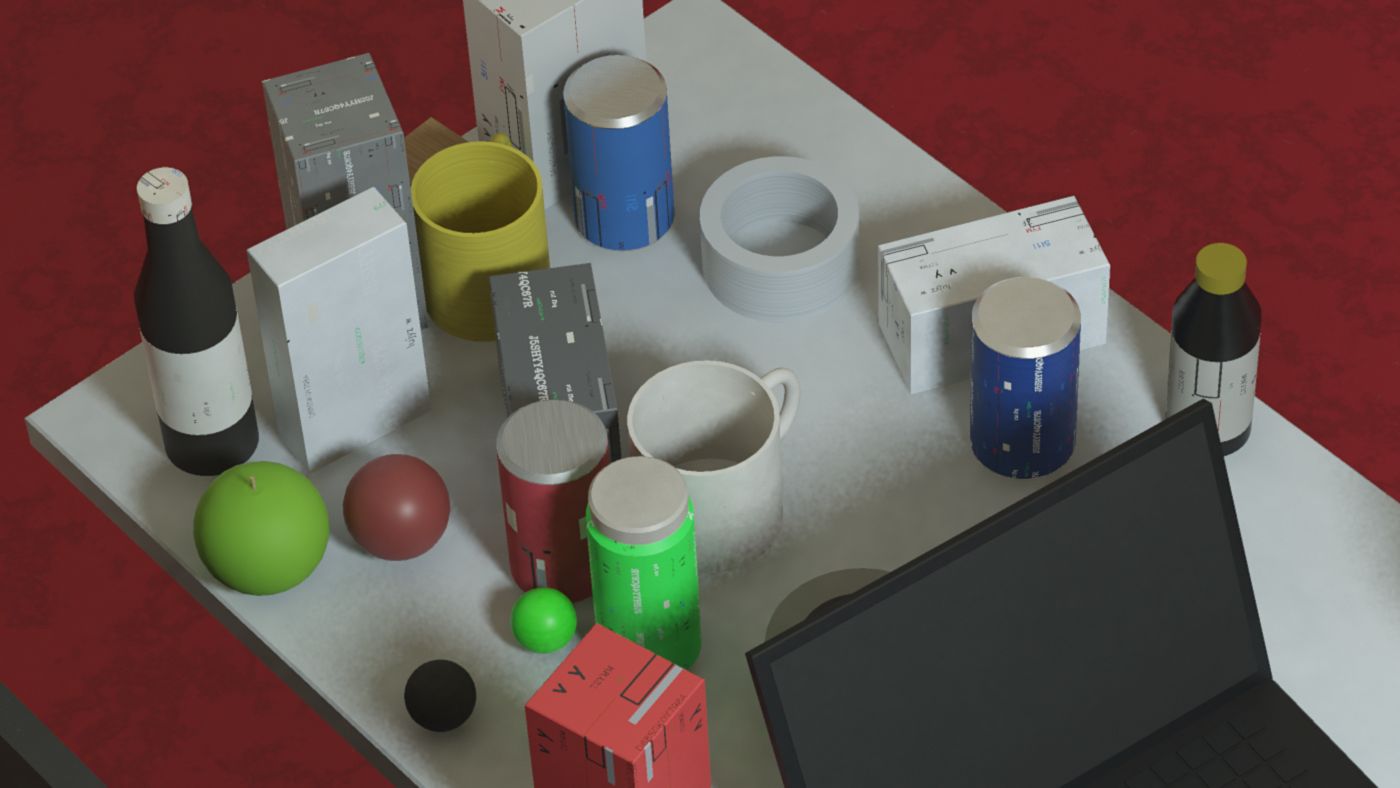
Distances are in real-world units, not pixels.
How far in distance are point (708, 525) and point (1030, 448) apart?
0.683 feet

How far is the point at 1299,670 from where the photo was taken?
8.191ft

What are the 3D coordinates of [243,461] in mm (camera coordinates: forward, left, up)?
(2633, 287, -42)

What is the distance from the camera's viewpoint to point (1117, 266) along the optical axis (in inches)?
153.09

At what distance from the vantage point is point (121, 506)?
261.8 cm

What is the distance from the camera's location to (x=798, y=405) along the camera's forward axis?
2596mm

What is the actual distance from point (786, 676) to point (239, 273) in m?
1.72

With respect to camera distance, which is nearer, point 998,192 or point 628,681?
point 628,681

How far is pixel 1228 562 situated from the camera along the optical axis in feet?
7.98

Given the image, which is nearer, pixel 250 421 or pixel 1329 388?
pixel 250 421

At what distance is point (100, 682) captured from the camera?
3.61 metres

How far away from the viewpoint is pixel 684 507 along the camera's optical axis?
7.903ft

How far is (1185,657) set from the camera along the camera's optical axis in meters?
2.44

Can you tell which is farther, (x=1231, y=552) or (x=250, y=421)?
(x=250, y=421)

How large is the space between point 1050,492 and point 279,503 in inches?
18.90

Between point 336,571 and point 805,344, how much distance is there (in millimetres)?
341

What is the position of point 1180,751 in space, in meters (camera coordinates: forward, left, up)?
(2.445, -0.280, -0.208)
